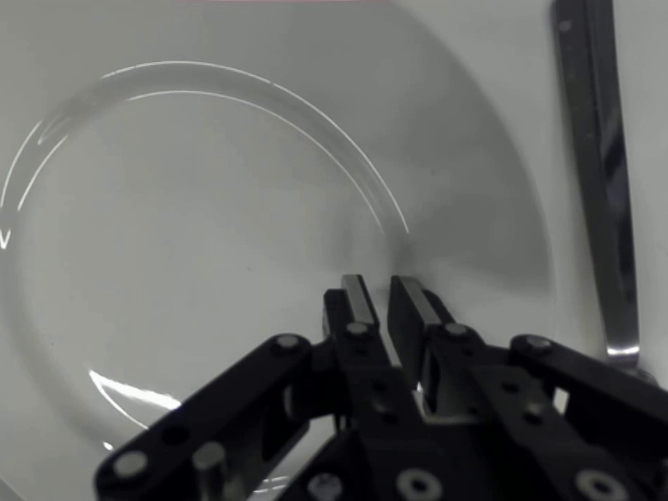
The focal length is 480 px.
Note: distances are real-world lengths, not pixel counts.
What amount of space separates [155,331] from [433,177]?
13.1 cm

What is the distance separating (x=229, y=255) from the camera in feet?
0.617

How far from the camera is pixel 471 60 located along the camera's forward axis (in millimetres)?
164

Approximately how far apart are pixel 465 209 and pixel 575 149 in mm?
40

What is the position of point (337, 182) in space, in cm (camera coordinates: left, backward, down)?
(-0.1, -17.5, -2.5)

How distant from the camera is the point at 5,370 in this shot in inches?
8.00

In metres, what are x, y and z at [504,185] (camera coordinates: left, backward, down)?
(-0.055, -0.161, -0.021)

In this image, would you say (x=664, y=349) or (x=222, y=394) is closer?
(x=222, y=394)

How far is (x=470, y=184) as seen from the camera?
16.4 cm

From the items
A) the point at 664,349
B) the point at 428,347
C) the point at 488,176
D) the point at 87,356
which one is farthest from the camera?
the point at 87,356

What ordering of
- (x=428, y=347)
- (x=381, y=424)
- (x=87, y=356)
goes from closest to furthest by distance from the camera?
(x=381, y=424)
(x=428, y=347)
(x=87, y=356)

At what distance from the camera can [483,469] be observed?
0.271ft

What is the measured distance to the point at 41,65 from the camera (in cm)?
16.6

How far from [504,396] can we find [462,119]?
0.093 meters

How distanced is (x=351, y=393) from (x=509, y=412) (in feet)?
0.094

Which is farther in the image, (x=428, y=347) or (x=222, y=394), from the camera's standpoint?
(x=428, y=347)

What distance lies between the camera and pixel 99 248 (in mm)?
195

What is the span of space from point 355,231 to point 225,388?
9.2 centimetres

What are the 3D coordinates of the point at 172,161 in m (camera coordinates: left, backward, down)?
(0.063, -0.181, -0.035)

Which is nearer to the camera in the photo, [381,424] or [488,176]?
[381,424]

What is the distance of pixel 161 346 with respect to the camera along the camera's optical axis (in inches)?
7.98

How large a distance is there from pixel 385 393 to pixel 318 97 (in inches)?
4.29

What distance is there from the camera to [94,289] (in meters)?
0.200
